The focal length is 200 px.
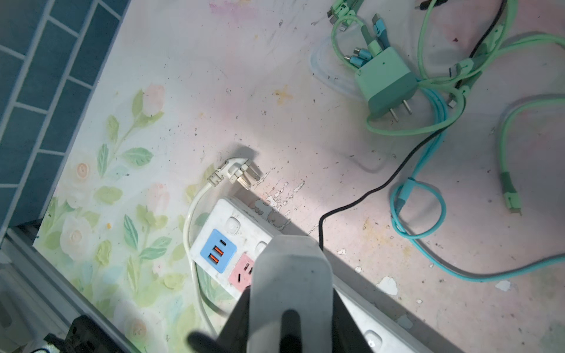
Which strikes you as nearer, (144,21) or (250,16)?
(250,16)

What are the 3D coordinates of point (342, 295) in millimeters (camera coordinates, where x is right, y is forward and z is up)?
(57, 183, -106)

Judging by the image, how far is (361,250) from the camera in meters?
0.21

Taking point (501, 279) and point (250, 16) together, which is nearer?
point (501, 279)

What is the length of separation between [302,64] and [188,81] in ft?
0.52

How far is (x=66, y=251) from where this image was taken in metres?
0.32

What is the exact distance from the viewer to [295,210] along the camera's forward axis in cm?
23.1

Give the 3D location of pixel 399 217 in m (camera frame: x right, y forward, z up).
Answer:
(0.121, 0.203, -0.040)

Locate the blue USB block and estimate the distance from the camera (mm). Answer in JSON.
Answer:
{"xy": [218, 250], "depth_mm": 221}

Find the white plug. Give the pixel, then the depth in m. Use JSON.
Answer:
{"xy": [237, 169], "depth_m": 0.220}

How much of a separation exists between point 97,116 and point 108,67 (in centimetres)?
7.3

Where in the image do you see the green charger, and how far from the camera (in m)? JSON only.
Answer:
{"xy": [386, 82], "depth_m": 0.187}

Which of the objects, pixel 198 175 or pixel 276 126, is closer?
pixel 276 126

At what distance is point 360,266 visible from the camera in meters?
0.21

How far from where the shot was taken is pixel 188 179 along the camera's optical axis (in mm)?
271

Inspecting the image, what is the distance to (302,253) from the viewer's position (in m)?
0.08

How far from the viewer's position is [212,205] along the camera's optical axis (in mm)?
259

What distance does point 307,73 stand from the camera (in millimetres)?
240

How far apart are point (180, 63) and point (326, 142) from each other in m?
0.23

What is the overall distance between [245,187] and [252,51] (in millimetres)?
163
